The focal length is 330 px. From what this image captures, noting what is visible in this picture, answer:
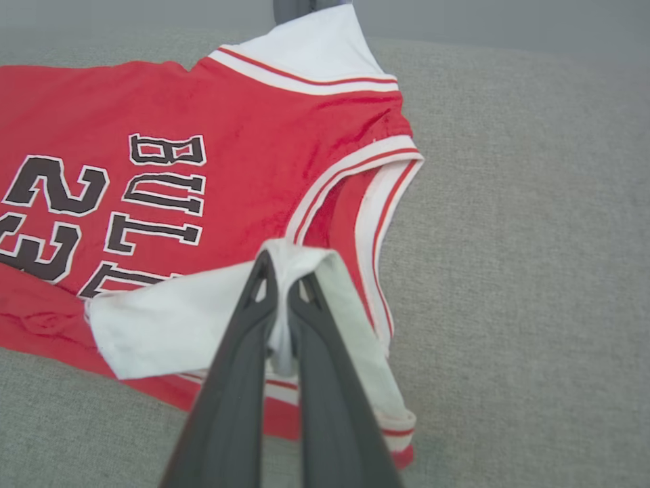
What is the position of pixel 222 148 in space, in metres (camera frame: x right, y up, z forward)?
(-0.072, 0.068, 0.224)

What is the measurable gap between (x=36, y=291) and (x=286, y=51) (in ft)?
0.79

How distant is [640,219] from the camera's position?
221mm

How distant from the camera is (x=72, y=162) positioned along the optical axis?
219 mm

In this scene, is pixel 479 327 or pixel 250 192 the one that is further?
pixel 250 192

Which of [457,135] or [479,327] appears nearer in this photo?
[479,327]

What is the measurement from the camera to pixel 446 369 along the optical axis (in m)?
0.18

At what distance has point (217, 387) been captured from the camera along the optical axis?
0.196ft

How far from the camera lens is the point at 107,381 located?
17.1 cm

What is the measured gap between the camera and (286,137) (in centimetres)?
23.0

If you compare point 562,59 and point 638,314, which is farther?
point 562,59

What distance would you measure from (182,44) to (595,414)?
39.1cm

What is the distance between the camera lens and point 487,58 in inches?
10.94

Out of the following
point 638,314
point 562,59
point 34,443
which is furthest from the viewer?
point 562,59

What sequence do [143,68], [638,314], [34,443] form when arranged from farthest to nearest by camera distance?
[143,68], [638,314], [34,443]

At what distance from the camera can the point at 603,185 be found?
0.751 ft

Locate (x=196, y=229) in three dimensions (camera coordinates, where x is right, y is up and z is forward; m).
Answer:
(-0.081, 0.010, 0.201)

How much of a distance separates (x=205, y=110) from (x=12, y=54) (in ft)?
0.77

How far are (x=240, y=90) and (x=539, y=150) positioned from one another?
21.6 cm

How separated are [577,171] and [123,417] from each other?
1.042 feet

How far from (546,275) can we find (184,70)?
0.944 feet

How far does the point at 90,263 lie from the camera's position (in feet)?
0.62

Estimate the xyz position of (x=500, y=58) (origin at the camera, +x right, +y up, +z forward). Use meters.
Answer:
(0.142, 0.151, 0.279)
